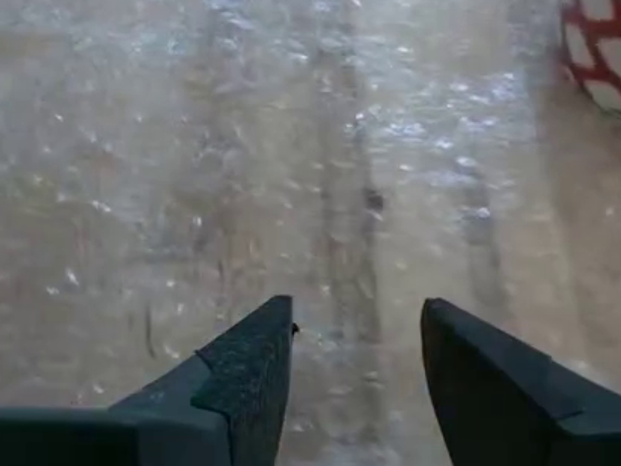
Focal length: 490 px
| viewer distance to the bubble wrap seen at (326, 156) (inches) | 6.1 |
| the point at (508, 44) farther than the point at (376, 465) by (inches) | 1.6 |
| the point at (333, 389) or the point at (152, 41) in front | point at (333, 389) |
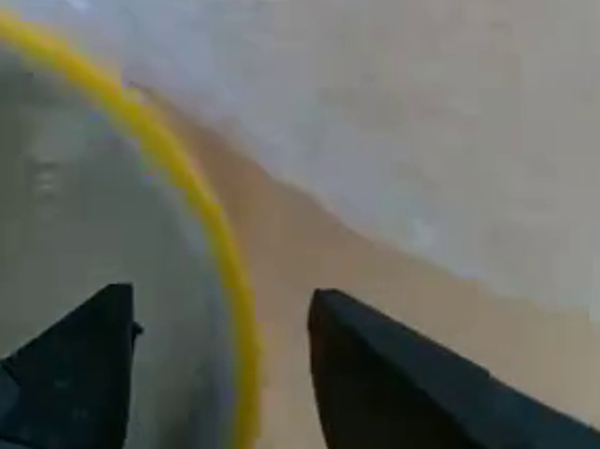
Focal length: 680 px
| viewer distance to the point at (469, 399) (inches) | 2.9 |
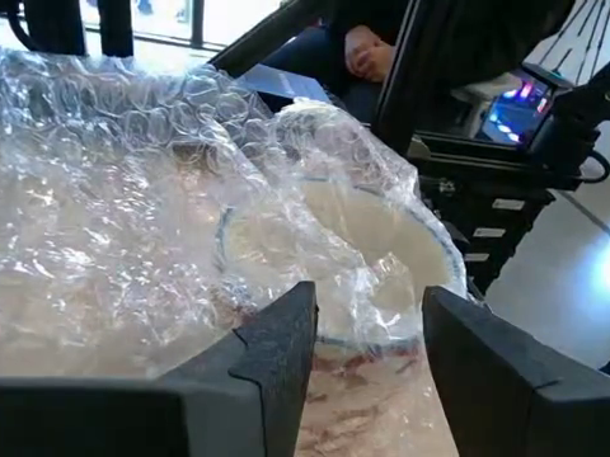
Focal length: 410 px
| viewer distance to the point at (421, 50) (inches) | 11.6 |
